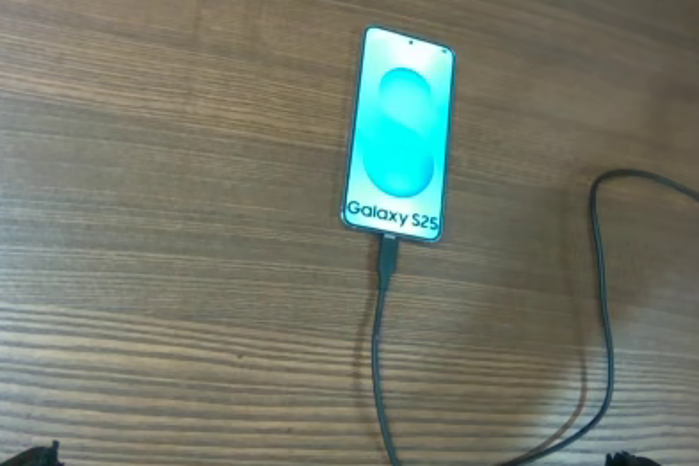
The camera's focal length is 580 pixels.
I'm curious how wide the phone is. 6.7 cm
